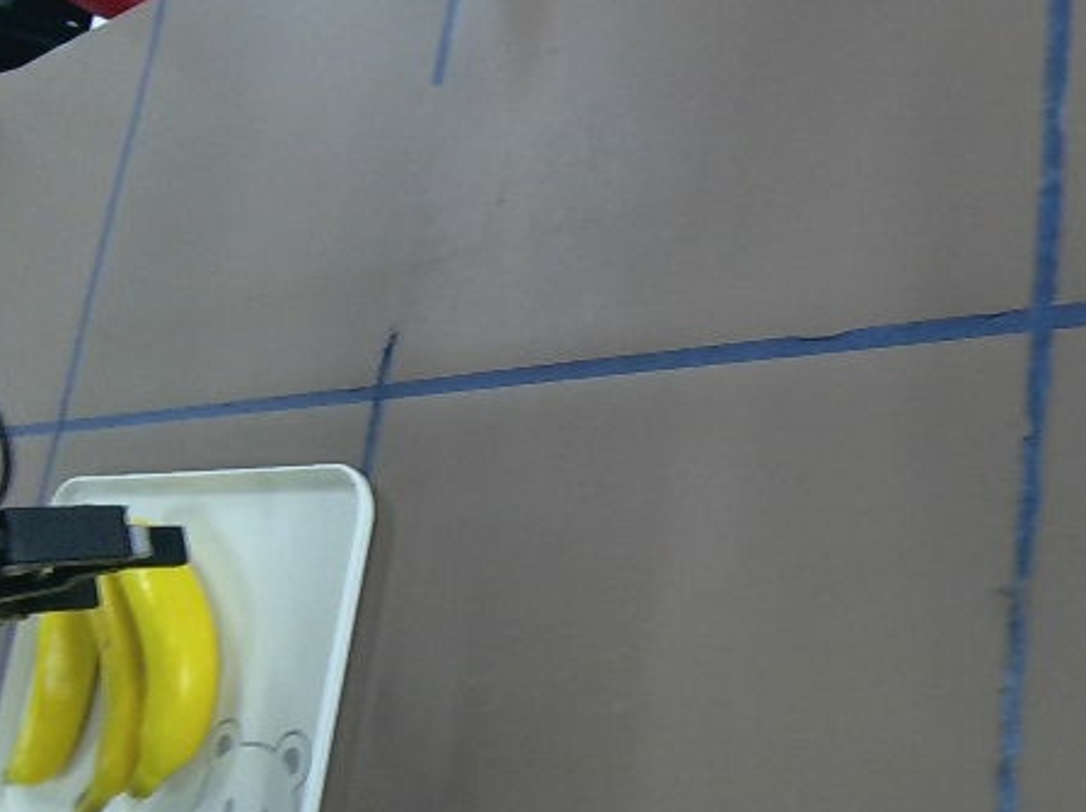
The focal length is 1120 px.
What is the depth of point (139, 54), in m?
0.993
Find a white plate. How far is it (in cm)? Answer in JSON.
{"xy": [279, 537], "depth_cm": 70.0}
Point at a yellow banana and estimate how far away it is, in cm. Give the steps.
Pixel: (64, 641)
Edges: (32, 694), (89, 706)
Size in pixels = √((89 - 32)² + (706 - 694)²) = 58 px
True size ≈ 3.9 cm
Depth = focal length × true size / size in pixels = 1120 × 3.9 / 58 = 75.3 cm
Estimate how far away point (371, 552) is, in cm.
64.8
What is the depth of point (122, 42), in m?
1.020
